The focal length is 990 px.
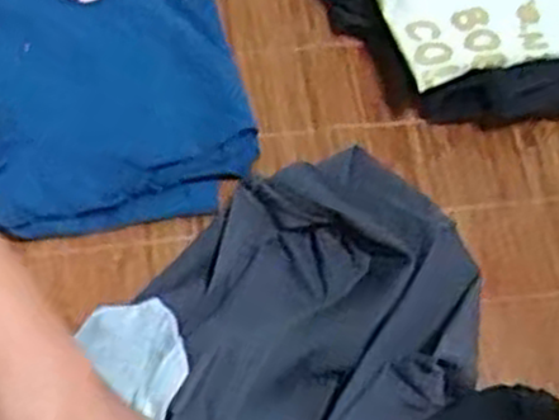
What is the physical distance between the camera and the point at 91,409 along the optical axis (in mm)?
363

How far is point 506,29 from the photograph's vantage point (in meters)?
0.70

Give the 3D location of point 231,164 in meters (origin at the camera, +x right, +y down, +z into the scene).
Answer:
(-0.033, -0.031, 0.671)

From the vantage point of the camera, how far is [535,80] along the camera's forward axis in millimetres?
692

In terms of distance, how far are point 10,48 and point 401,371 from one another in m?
0.35

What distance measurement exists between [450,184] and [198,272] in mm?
190

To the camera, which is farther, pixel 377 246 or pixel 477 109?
pixel 477 109

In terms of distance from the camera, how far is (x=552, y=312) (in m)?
0.67

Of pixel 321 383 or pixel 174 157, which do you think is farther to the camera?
pixel 174 157

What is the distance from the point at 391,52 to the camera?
721mm

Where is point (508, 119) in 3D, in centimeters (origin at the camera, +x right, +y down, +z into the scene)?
(16.6, -6.5, 71.4)

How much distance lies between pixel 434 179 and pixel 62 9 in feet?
0.98

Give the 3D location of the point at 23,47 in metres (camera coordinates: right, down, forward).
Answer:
(-0.183, -0.116, 0.699)

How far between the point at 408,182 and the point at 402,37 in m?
0.10

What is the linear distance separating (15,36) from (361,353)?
33.5cm

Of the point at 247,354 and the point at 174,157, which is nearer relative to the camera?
the point at 247,354

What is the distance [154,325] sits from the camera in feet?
1.94

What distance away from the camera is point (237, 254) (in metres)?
0.65

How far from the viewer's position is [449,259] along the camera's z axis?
0.67 metres

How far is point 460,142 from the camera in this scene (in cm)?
71.8

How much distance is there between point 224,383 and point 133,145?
180 mm
